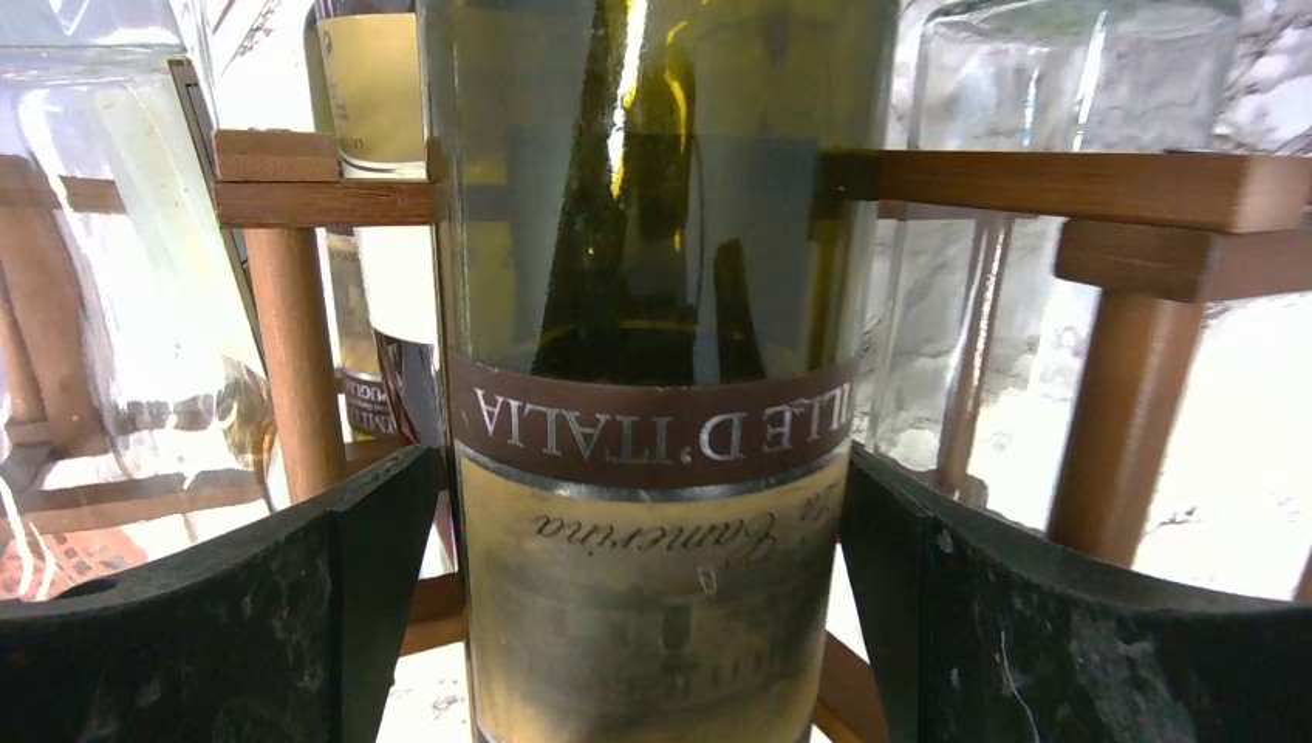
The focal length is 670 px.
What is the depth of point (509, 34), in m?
0.081
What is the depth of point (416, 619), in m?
0.163
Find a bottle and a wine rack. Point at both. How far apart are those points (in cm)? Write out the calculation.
Bottle: pixel (653, 262), depth: about 8.6 cm
Wine rack: pixel (1187, 232), depth: about 8.1 cm
Gap across the image: about 6.5 cm
Depth gap = 8.6 - 8.1 = 0.5 cm
Distance = sqrt(gap across the image^2 + depth gap^2) = sqrt(6.5^2 + 0.5^2) = 6.5 cm
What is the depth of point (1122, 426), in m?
0.094
